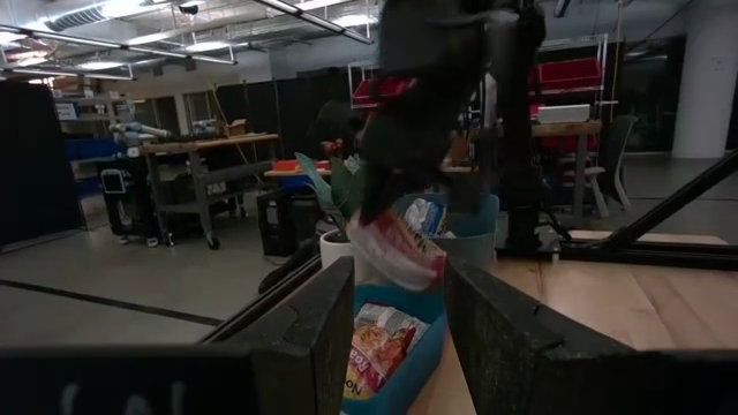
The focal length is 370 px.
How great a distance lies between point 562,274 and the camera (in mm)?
631

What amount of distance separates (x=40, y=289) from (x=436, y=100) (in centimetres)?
402.4

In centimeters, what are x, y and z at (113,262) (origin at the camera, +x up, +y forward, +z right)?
(-50.4, 363.2, -253.2)

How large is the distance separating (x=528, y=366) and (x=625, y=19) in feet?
20.183

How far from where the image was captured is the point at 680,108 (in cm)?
474.3

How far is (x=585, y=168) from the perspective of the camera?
2.671 meters

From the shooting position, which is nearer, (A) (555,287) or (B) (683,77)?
(A) (555,287)

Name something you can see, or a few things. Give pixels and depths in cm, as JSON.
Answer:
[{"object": "bin", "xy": [428, 355], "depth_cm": 39.1}]

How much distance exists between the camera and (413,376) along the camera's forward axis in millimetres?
363

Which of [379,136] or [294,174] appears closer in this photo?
[379,136]

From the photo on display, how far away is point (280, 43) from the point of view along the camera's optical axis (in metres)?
5.630

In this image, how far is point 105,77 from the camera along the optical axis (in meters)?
5.562

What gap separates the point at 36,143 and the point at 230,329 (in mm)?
5552

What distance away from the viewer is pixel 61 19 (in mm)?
4713

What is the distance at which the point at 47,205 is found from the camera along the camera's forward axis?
452.8 centimetres

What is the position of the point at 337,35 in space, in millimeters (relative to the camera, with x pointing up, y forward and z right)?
(2601, 5496, -504)

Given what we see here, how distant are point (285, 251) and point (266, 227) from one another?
294 mm

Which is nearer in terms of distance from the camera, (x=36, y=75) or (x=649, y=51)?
(x=649, y=51)
